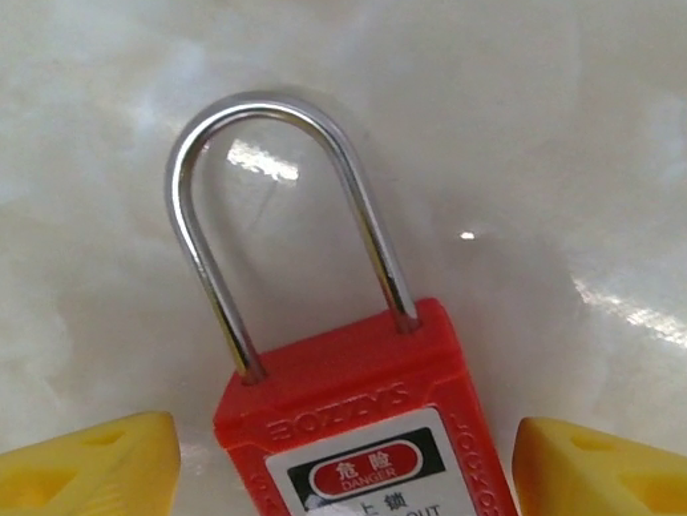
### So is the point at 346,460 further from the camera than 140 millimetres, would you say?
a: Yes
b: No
b

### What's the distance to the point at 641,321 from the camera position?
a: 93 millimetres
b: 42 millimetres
a

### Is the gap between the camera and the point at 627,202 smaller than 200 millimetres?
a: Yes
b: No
a

